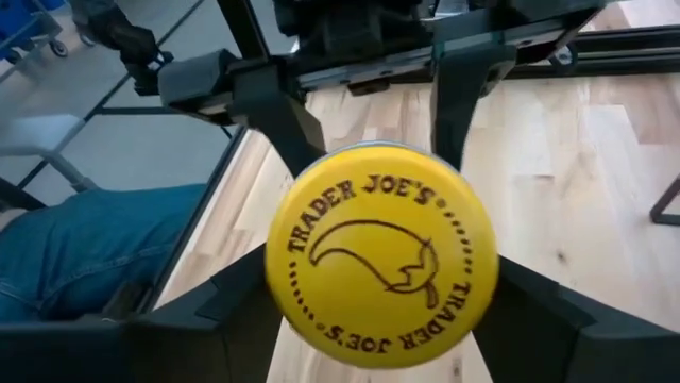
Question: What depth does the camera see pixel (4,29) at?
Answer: I'd say 261.8 centimeters.

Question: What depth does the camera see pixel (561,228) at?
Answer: I'd say 33.3 centimeters.

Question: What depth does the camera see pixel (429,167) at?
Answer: I'd say 6.9 centimeters.

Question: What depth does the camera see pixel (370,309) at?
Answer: I'd say 7.2 centimeters.

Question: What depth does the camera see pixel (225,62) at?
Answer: I'd say 15.1 centimeters.

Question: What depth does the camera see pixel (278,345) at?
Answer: I'd say 32.1 centimeters.

